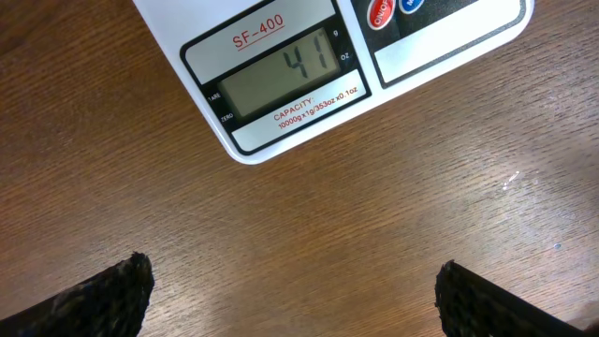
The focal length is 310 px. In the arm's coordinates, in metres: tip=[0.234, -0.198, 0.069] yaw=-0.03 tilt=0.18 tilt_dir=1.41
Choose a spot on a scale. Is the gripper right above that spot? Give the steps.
Scale: at (287, 65)
Spot straight below the gripper: (296, 190)
Offset right in the image ≈ -0.004 m
Offset up in the image ≈ 0.066 m
Image right, in the arm's axes = (cos(yaw), sin(yaw)) = (cos(-0.03), sin(-0.03)) = (1.000, -0.030)
Image up, in the arm's axes = (-sin(yaw), cos(yaw)) = (0.030, 1.000)
Move = offset right × image right + offset up × image up = -0.004 × (1.000, -0.030) + 0.066 × (0.030, 1.000) = (-0.002, 0.066) m
Target = tip + move = (0.234, -0.198) + (-0.002, 0.066) = (0.232, -0.132) m
Distance to move = √((-0.002)² + 0.066²) = 0.066 m
Lined up (within 0.02 m)? 0.066 ≥ 0.02, so no
